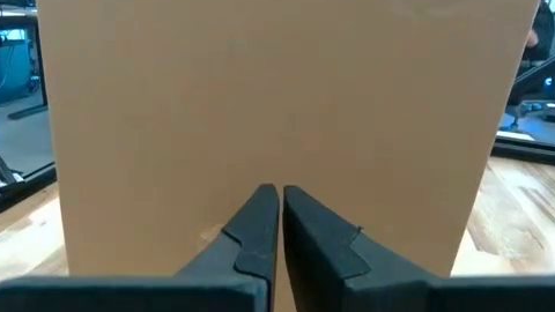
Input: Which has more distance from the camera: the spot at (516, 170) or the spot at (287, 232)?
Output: That would be the spot at (516, 170).
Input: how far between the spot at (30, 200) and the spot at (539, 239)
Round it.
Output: Approximately 56 centimetres.
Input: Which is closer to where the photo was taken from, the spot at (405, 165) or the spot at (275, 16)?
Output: The spot at (275, 16), I think.
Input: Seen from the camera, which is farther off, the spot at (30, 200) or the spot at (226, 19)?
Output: I think the spot at (30, 200).
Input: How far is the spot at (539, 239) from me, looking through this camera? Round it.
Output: 43 centimetres from the camera.
